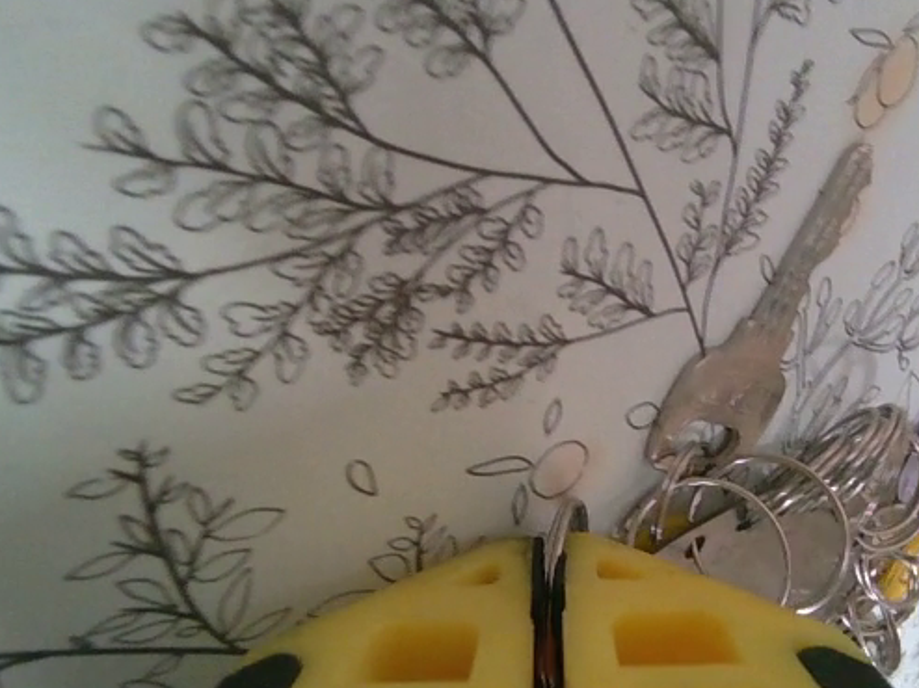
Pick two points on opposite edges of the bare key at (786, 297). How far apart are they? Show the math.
True size ≈ 4.4 cm
Endpoints: (709, 423), (871, 163)
Size in the image = √((871 − 709)² + (423 − 163)²) = 306 px
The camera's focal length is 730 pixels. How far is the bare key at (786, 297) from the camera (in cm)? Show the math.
Distance = focal length × true size / size in the image = 730 × 4.4 / 306 = 10.5 cm
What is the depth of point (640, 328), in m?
0.090
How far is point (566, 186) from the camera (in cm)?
7.3
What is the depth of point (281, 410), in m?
0.066
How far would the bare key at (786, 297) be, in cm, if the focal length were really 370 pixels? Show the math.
Distance = focal length × true size / size in the image = 370 × 4.4 / 306 = 5.3 cm
